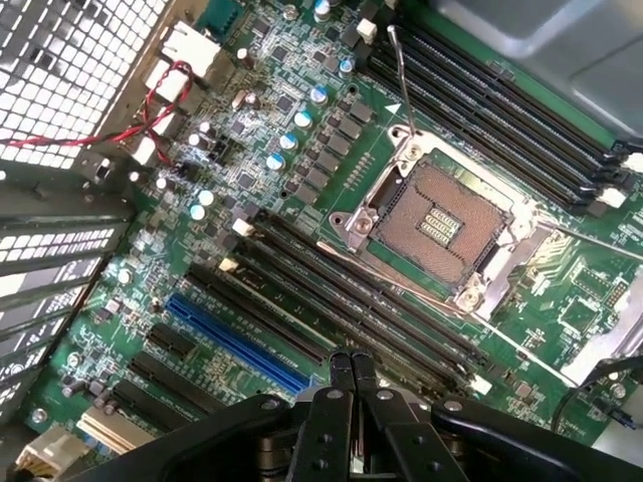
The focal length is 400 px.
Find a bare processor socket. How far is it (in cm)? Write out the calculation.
Pixel: (443, 217)
Edges: (396, 196), (485, 255)
Apparent size = √((485 − 396)² + (255 − 196)²) = 107 px
Actual size ≈ 5.7 cm
Depth = focal length × actual size ÷ apparent size = 400 × 5.7 ÷ 107 = 21.3 cm
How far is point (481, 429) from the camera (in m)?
0.09
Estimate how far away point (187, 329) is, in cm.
22.5
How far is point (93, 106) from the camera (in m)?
0.17
